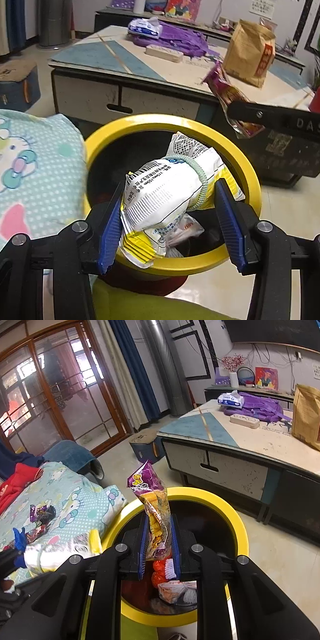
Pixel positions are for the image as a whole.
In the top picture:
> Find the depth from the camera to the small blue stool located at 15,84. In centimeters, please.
Approx. 92.5 cm
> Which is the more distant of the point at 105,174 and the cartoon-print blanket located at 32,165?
The point at 105,174
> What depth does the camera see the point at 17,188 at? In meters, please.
Approx. 0.163 m
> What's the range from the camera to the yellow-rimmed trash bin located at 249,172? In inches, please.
Approx. 12.4 in
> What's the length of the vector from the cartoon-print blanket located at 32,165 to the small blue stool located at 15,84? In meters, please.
Approx. 1.086 m
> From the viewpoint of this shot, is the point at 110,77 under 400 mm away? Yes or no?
No
